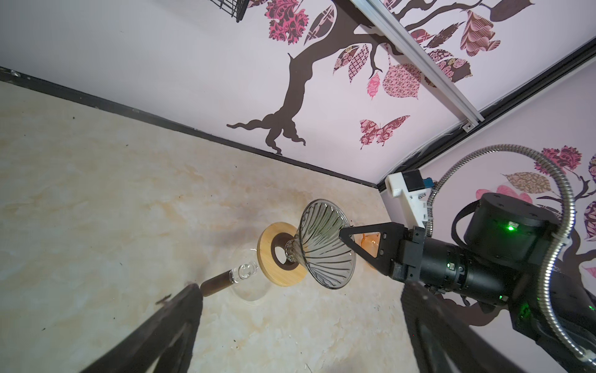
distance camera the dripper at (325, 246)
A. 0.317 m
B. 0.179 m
A
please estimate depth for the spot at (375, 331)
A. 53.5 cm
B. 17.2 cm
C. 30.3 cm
A
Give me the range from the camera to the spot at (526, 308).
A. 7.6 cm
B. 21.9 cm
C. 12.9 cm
B
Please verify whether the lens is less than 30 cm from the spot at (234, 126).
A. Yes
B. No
B
